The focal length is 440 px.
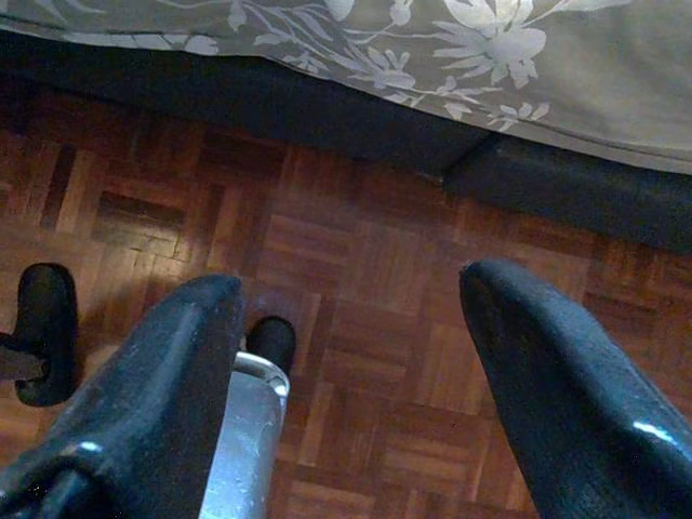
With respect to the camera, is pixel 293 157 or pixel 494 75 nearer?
pixel 494 75

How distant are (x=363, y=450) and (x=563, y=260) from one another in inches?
17.56

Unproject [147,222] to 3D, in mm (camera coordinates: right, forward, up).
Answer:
(-301, 656, 52)

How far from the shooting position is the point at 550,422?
0.066 metres

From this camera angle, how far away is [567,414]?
0.062 metres

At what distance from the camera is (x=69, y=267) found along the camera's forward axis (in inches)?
25.51

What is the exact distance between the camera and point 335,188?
2.209ft

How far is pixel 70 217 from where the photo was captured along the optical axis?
64.9 cm

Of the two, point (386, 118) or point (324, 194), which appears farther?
point (324, 194)

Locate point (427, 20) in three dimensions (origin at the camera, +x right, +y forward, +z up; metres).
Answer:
(0.058, 0.302, 0.167)

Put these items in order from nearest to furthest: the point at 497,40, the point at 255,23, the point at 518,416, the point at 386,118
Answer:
1. the point at 518,416
2. the point at 497,40
3. the point at 255,23
4. the point at 386,118

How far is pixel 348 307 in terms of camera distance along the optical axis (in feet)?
2.202

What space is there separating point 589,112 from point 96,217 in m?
0.656

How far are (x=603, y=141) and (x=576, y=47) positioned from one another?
0.143 m

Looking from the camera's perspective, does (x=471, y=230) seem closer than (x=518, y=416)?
No

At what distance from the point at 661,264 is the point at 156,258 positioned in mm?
819

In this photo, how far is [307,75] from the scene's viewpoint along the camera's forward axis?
1.359 feet

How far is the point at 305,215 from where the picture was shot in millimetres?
669

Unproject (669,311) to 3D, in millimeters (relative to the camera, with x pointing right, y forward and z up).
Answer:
(545, 717, -93)

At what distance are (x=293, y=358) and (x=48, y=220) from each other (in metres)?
0.427

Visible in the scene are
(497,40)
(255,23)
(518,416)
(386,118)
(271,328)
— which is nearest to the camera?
(518,416)

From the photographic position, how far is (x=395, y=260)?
677 millimetres

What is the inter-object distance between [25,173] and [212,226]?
0.291 meters
